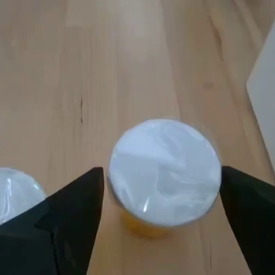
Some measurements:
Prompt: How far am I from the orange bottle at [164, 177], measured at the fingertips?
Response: 0.7 inches.

